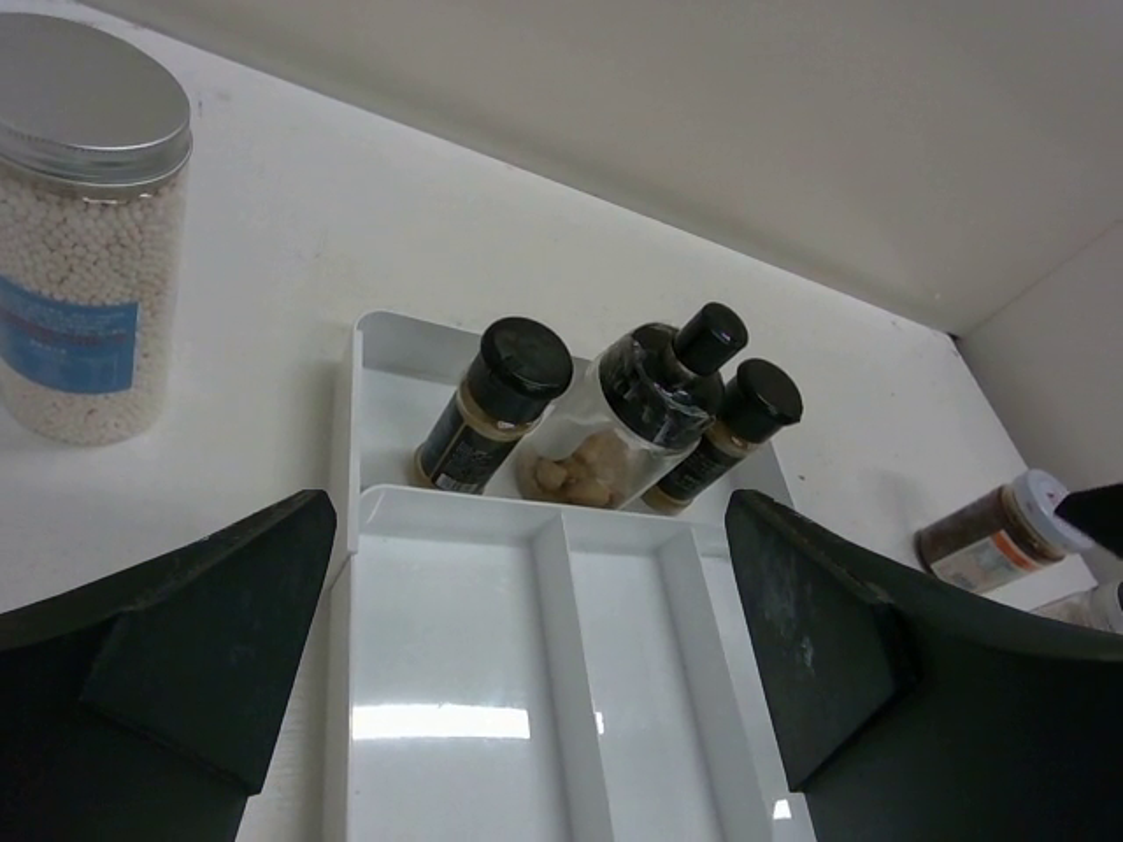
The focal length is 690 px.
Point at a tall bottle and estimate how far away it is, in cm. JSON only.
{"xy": [644, 402], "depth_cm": 30.1}
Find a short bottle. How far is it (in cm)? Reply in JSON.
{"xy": [520, 369], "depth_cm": 27.1}
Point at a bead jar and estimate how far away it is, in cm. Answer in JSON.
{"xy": [95, 118], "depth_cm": 18.8}
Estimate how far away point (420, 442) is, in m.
0.361
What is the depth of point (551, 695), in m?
0.314
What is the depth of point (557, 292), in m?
0.494
